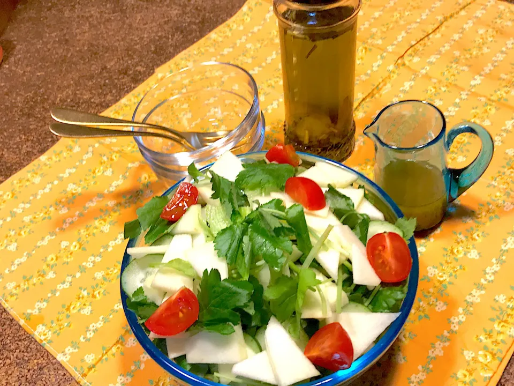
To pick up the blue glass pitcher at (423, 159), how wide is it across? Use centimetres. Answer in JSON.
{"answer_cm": 9.0}
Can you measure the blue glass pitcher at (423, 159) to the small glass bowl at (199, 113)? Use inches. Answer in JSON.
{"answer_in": 9.3}
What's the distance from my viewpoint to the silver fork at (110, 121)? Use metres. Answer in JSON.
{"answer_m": 0.502}
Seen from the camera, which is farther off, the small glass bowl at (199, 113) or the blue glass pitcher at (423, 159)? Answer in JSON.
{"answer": "small glass bowl"}
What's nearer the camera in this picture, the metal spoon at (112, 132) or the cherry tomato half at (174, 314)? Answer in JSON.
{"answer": "cherry tomato half"}
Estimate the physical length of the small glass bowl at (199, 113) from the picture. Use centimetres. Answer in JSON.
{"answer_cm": 12.6}
